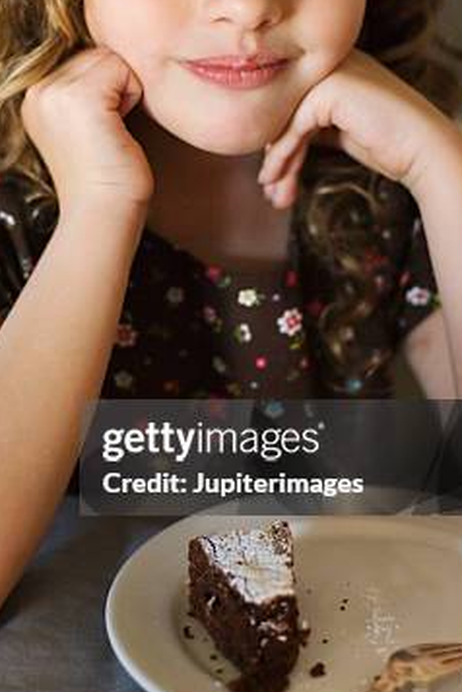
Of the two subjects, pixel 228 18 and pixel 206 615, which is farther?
pixel 228 18

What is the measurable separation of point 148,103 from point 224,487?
0.22 metres

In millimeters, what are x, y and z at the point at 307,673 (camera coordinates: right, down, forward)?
(27, 114, 488)

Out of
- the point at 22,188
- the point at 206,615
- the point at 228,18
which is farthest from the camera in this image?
the point at 22,188

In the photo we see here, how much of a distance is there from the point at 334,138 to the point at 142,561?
1.01 ft

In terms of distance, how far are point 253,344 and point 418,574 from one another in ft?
0.88

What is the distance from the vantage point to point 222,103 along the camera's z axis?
2.21 feet

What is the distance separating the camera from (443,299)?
70 centimetres

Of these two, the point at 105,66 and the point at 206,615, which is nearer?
the point at 206,615

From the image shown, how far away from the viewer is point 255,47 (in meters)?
0.64

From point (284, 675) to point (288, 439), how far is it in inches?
8.3

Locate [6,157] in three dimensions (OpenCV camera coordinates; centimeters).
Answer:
(-12, -10, 74)

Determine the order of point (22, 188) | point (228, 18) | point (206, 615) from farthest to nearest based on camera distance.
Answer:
1. point (22, 188)
2. point (228, 18)
3. point (206, 615)

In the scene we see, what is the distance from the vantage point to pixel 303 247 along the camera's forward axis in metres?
0.80

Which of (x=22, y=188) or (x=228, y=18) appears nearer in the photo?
(x=228, y=18)

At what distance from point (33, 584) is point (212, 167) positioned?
12.4 inches

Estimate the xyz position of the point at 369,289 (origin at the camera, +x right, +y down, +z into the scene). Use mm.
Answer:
(82, -33, 812)

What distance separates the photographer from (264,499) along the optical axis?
1.87 ft

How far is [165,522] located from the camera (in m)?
0.57

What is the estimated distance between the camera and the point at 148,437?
0.61 m

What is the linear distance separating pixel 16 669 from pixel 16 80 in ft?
1.10

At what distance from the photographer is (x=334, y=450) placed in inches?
25.2

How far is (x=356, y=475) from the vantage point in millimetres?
612
